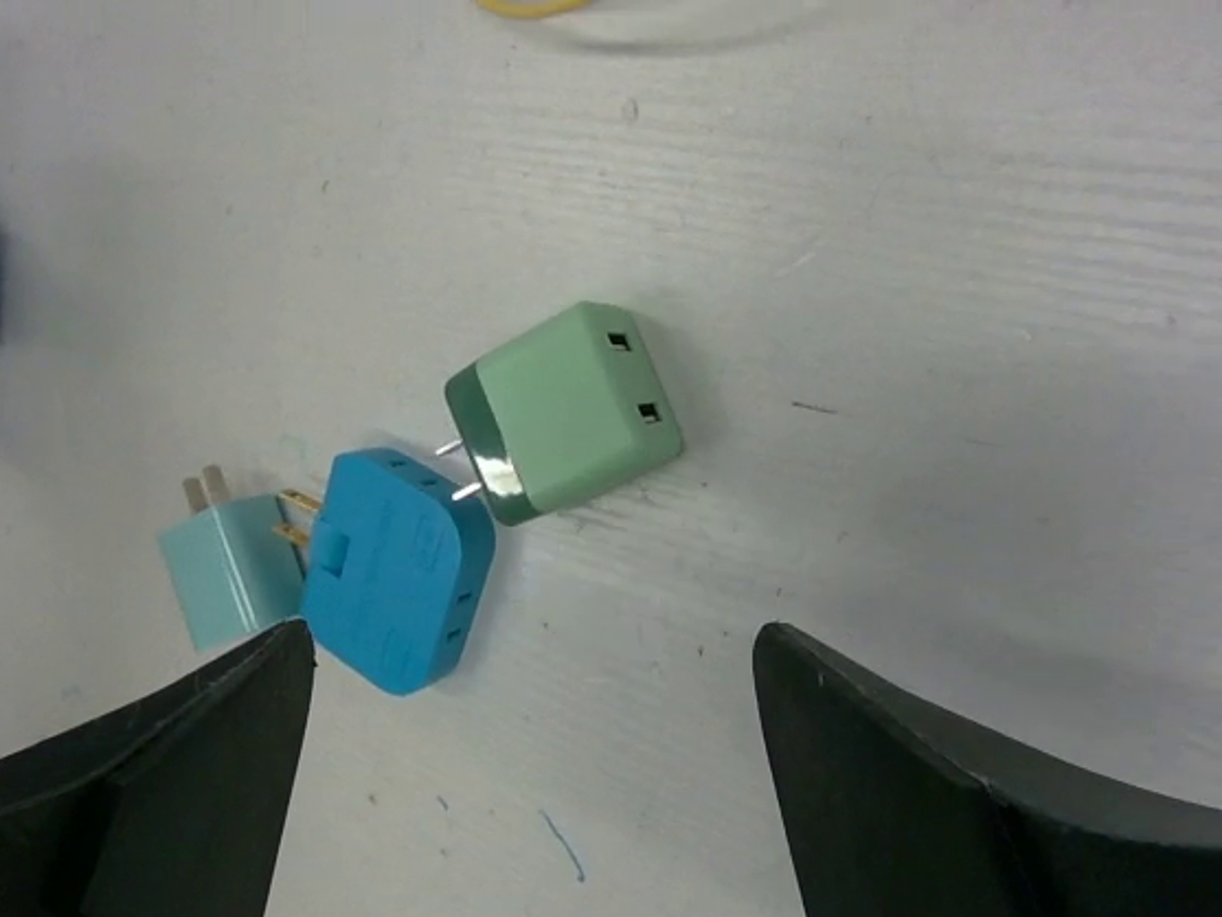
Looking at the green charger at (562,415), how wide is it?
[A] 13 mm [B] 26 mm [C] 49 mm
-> [C]
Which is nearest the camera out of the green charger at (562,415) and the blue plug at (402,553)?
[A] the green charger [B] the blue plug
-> [A]
